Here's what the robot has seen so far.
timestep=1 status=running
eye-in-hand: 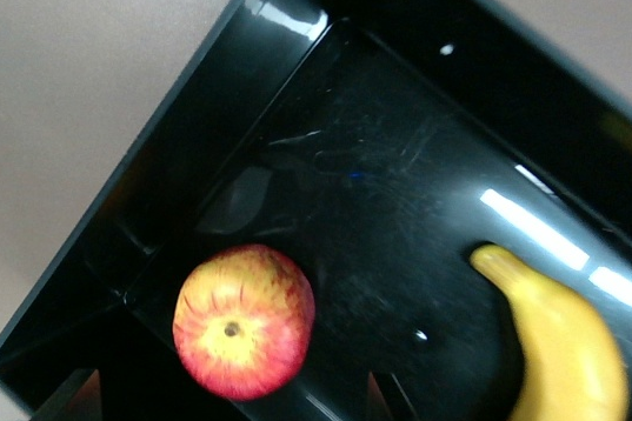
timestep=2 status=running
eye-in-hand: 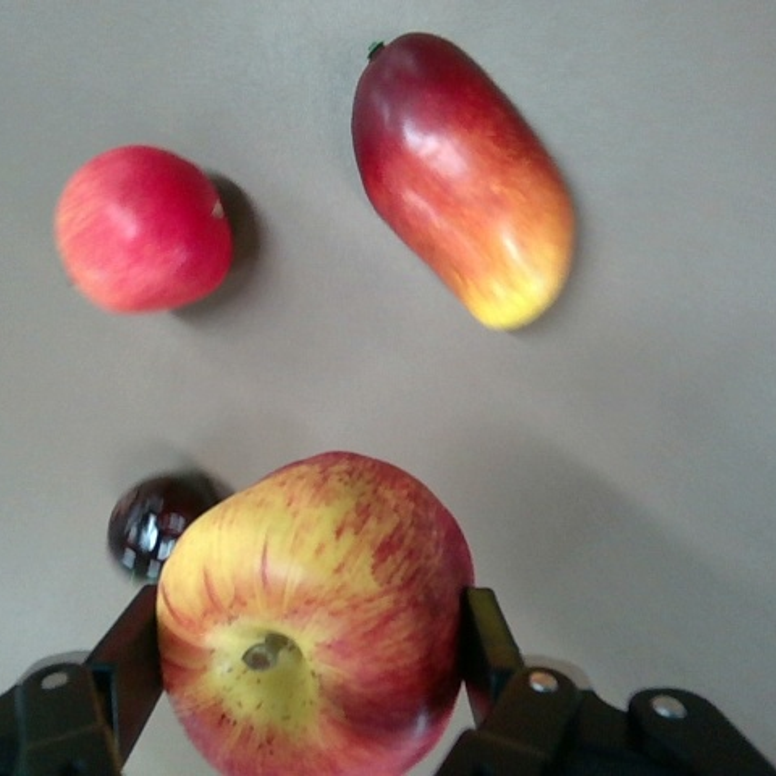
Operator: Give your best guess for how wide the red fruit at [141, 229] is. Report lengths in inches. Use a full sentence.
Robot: The red fruit at [141, 229] is approximately 3.0 inches in width.
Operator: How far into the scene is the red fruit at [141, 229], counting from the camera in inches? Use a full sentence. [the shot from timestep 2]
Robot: The depth of the red fruit at [141, 229] is 10.4 inches.
